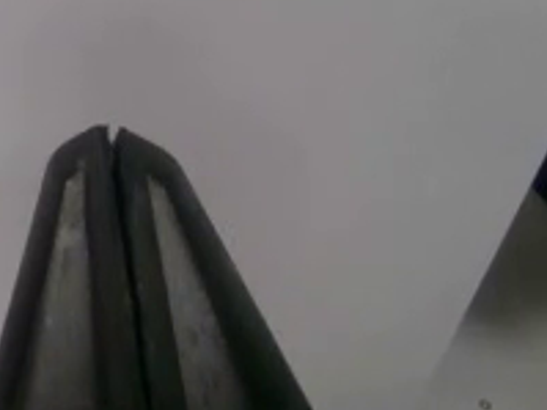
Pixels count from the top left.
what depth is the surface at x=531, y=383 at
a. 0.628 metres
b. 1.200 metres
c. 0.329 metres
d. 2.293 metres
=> a
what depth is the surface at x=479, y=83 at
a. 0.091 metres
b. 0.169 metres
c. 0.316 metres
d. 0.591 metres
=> c
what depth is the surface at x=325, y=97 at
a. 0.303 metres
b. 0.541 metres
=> a
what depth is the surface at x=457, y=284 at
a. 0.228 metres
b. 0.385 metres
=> b
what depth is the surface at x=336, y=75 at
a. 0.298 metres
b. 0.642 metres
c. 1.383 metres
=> a
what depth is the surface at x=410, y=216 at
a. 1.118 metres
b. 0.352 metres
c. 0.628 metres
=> b
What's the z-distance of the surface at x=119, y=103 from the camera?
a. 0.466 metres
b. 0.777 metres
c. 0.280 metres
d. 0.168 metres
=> c
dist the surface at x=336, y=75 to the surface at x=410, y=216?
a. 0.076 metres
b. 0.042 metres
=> a
